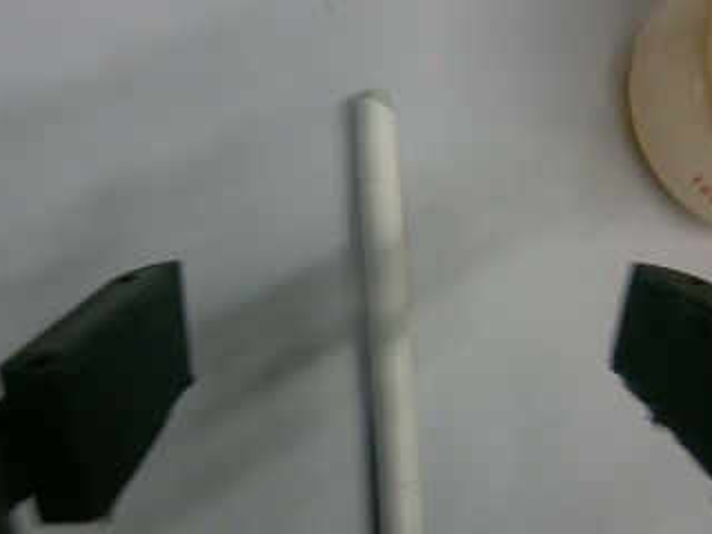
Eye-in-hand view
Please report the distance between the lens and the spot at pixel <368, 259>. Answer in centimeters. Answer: 15.0 centimeters.
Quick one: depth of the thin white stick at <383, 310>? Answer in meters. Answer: 0.150 meters.
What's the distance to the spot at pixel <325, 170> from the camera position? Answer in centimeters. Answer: 15.6 centimeters.
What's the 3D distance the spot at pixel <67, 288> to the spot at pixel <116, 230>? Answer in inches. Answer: 0.8 inches.
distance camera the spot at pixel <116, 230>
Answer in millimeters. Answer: 142 millimeters.
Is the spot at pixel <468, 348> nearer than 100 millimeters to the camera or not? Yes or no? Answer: No.
